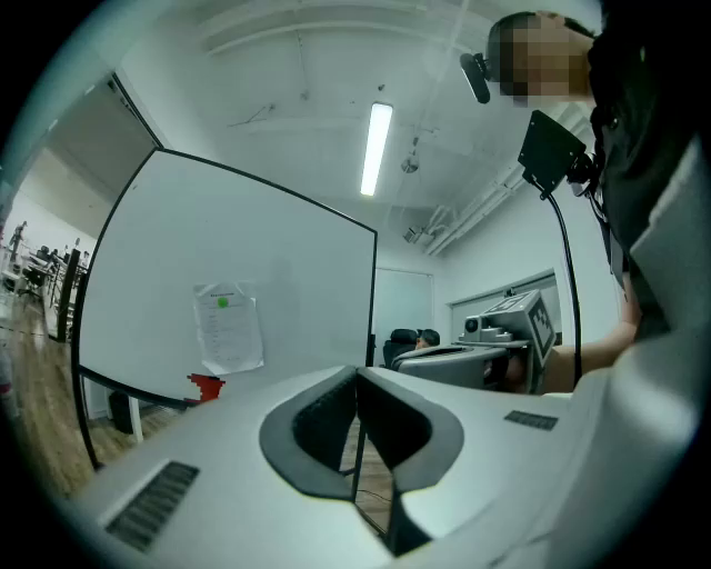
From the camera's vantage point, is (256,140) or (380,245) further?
(380,245)

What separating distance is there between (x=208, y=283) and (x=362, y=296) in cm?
60.8

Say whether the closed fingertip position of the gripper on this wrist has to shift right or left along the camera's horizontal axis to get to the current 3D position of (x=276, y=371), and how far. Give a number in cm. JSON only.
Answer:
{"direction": "left", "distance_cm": 27.6}

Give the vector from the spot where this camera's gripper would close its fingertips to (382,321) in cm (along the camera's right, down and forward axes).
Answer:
(45.2, 59.4, 263.5)

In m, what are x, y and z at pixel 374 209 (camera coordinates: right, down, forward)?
(0.407, -1.520, 3.280)

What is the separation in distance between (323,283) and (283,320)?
0.21 m

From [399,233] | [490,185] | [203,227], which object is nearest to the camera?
[203,227]

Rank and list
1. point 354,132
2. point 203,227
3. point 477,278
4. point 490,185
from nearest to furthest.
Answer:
point 203,227
point 490,185
point 354,132
point 477,278

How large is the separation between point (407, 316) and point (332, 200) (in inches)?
104.67

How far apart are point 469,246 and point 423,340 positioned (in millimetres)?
2340

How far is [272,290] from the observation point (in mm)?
550

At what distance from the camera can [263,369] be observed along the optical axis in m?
0.48

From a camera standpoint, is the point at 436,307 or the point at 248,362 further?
the point at 436,307

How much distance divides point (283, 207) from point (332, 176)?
8.009 feet

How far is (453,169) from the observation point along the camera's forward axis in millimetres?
2065

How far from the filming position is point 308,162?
230.0 centimetres

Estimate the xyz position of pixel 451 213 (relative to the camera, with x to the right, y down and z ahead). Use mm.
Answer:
(1628, -1172, 2494)

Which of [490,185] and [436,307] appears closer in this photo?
[490,185]

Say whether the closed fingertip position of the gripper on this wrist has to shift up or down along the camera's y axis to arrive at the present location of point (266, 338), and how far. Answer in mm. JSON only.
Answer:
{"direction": "down", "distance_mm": 131}

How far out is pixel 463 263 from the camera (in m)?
2.82

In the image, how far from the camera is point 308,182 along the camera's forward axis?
2.69 metres

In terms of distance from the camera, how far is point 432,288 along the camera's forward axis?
10.357 ft

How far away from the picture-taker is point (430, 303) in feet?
10.00

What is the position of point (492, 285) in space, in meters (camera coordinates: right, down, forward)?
(2.115, 0.030, 2.163)

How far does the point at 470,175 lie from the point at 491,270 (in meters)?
1.55

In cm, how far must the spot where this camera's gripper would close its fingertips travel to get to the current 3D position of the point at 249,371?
53.7

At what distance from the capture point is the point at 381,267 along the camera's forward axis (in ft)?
10.04
